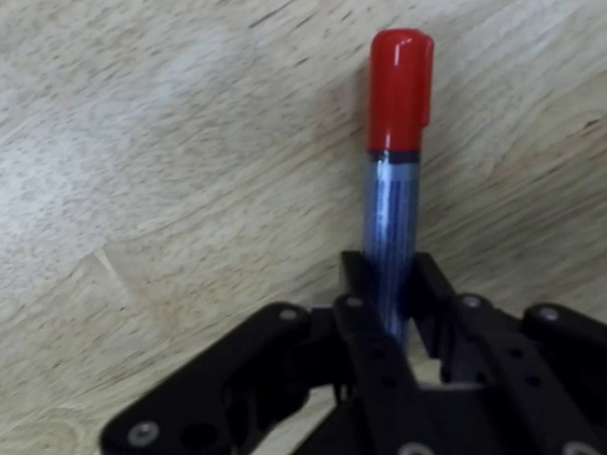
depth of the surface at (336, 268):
0.186m
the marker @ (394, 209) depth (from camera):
0.153m
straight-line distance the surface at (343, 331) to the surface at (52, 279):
0.141m
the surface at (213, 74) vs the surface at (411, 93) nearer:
The surface at (411, 93)
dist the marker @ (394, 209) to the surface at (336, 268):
0.043m
